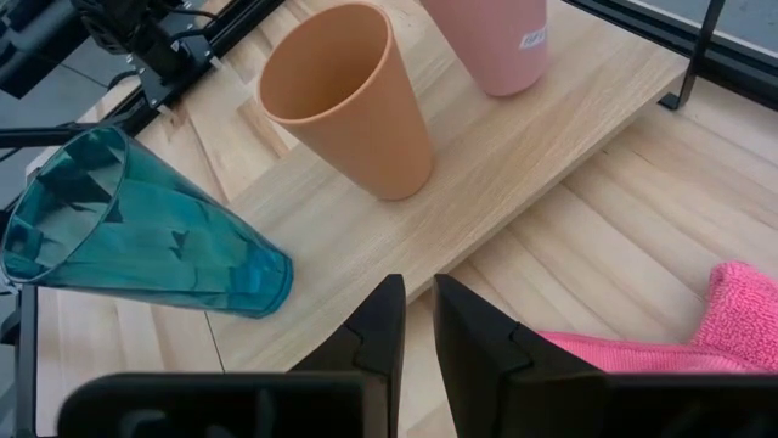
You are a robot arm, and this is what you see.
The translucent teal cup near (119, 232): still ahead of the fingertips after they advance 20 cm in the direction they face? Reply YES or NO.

NO

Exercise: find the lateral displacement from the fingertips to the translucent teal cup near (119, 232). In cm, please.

Probably 14.1 cm left.

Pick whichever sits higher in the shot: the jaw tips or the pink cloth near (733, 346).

In the shot, the jaw tips appear higher than the pink cloth near (733, 346).

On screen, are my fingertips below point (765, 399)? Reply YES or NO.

NO.

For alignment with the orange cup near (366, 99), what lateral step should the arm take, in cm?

2.2 cm left, approximately.

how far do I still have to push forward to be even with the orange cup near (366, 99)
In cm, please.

Something like 11.7 cm.

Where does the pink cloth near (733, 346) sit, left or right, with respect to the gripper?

Confirmed: right.

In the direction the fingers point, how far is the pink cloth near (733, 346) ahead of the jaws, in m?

0.082 m forward.

